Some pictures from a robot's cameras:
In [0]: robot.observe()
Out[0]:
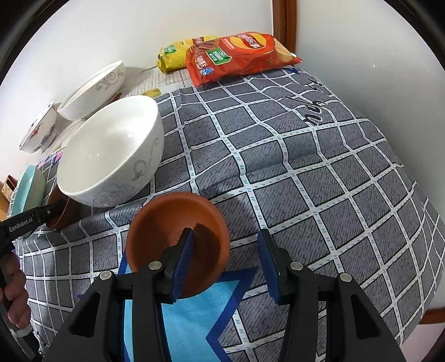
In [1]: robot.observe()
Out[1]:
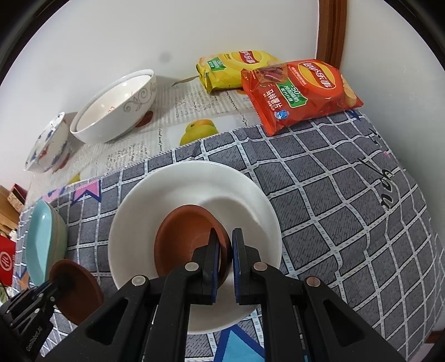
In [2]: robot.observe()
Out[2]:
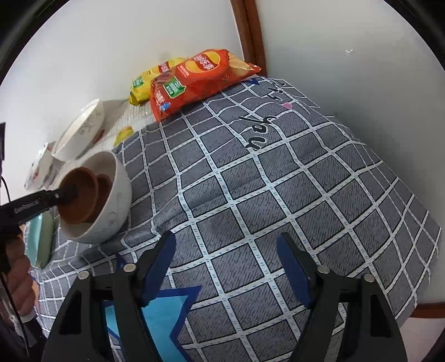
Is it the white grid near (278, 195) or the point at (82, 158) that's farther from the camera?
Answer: point at (82, 158)
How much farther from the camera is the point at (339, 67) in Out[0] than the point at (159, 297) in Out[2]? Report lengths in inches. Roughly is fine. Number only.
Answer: 5
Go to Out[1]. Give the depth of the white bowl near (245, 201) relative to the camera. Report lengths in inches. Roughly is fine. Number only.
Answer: 5
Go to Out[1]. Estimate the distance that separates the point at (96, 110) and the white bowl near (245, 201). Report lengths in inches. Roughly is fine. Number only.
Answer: 15
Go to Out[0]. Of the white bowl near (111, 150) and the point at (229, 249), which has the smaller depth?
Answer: point at (229, 249)
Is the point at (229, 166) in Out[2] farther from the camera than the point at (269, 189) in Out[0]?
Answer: Yes.
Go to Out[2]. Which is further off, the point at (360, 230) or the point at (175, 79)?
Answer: point at (175, 79)
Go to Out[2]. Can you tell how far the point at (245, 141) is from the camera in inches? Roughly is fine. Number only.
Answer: 7
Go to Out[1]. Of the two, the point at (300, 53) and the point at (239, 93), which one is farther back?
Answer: point at (300, 53)
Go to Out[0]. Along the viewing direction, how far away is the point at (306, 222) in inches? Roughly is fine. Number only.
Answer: 5
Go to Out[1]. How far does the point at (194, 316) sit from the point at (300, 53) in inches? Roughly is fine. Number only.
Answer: 22
